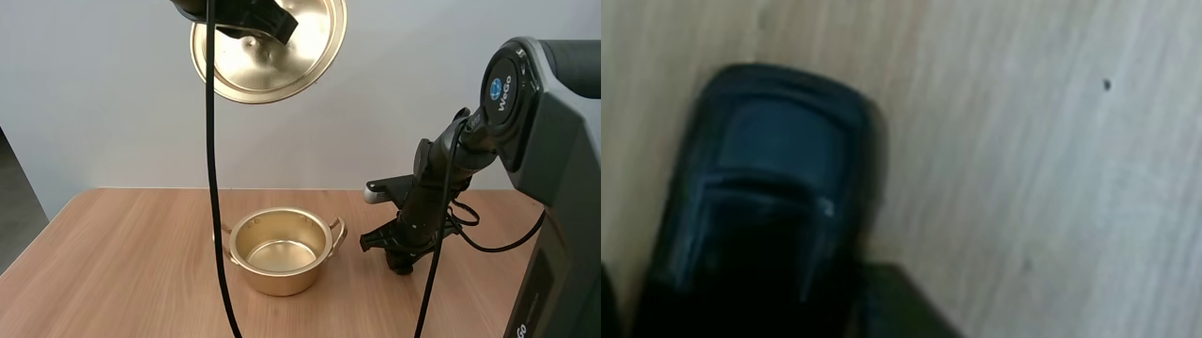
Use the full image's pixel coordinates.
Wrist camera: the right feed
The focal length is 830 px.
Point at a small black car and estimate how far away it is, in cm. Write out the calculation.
Location: (755, 236)
Opposite edges: (645, 280), (842, 333)
Span in the image = √((842 − 645)² + (333 − 280)²) = 204 px
Actual span ≈ 2.7 cm
Depth = focal length × actual span ÷ span in the image = 830 × 2.7 ÷ 204 = 11.0 cm
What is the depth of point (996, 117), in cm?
12.6
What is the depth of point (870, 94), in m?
0.13
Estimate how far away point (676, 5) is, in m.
0.12
